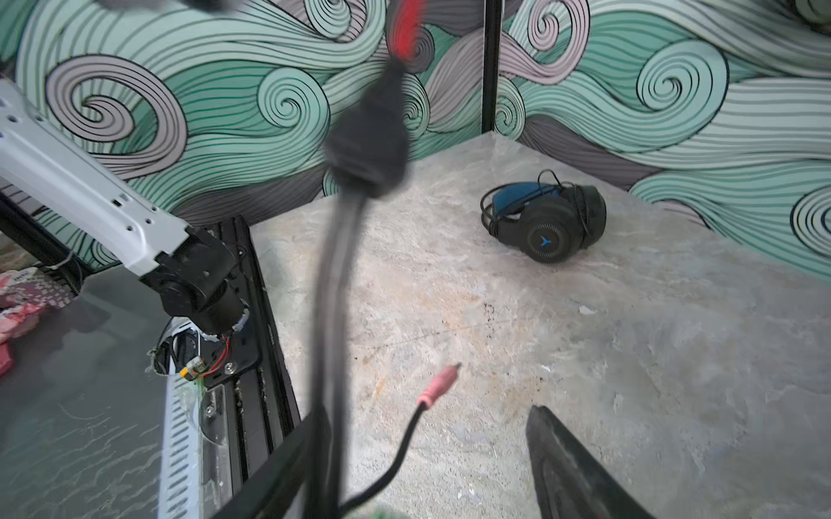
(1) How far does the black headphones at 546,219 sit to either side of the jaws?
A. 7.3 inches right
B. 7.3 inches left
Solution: A.
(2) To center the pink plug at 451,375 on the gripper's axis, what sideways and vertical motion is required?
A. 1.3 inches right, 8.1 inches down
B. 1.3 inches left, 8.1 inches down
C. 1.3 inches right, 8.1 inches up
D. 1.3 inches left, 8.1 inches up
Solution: A.
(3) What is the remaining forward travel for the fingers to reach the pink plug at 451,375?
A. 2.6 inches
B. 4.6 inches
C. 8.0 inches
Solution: C.
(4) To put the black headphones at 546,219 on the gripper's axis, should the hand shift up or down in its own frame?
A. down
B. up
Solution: A.
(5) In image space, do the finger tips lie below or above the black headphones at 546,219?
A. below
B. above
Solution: A.
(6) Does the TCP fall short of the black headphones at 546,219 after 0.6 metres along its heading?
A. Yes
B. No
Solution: B.
